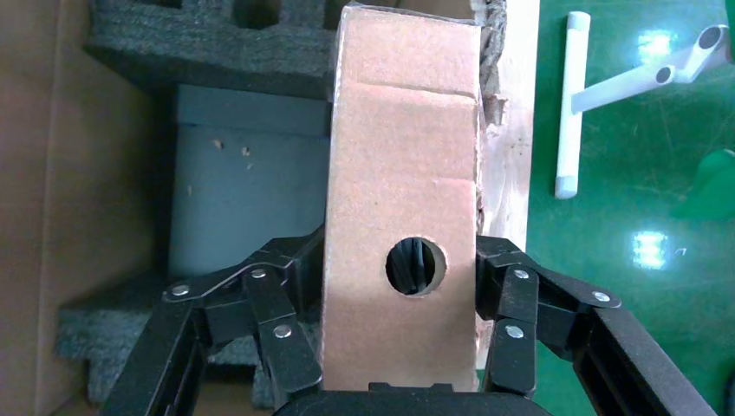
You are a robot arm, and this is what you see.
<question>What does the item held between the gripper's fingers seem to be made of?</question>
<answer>Brown cardboard</answer>
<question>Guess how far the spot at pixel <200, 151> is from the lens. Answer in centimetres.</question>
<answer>42.3</answer>
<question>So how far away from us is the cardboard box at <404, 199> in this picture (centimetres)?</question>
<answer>12.4</answer>
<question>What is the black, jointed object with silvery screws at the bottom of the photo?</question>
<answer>A robotic gripper</answer>
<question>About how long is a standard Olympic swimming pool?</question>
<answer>50 metres</answer>
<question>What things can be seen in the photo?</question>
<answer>A black gripper holding a cardboard box with a round hole, an open carton with dark foam and a grey box inside, and white tubes on a green surface.</answer>
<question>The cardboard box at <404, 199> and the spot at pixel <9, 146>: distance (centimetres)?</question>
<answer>28.6</answer>
